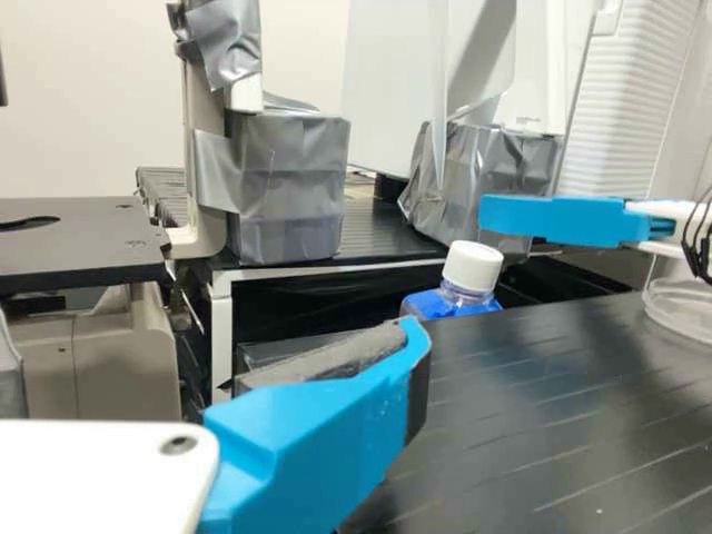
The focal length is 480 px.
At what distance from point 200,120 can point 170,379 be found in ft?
0.62

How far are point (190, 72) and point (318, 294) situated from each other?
1.313 feet

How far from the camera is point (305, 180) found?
365 mm

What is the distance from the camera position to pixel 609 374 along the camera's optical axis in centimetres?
26.4

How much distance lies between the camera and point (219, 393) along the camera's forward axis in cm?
39.6

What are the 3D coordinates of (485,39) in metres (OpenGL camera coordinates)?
(0.132, 0.233, -0.500)

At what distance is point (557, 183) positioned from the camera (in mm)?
478

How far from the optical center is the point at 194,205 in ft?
1.17

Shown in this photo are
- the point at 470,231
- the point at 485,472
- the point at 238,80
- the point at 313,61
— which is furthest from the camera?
the point at 313,61

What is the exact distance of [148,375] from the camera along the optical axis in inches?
13.85

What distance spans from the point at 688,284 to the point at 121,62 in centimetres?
91.2

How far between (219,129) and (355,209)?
11.55 inches

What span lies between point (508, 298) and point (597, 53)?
0.48 m

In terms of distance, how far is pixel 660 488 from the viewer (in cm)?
18.3

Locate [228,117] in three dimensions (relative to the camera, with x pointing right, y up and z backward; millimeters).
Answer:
(-88, 104, -338)

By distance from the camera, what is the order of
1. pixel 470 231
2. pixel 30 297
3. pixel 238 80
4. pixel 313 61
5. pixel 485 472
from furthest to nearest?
1. pixel 313 61
2. pixel 470 231
3. pixel 30 297
4. pixel 238 80
5. pixel 485 472

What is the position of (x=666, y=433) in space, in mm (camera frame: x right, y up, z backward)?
(138, -74, -218)

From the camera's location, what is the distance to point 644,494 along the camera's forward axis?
0.18 m

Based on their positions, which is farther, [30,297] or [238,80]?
[30,297]

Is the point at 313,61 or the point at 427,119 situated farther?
the point at 313,61

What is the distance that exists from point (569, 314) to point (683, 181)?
1.200 ft

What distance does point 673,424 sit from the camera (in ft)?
0.74
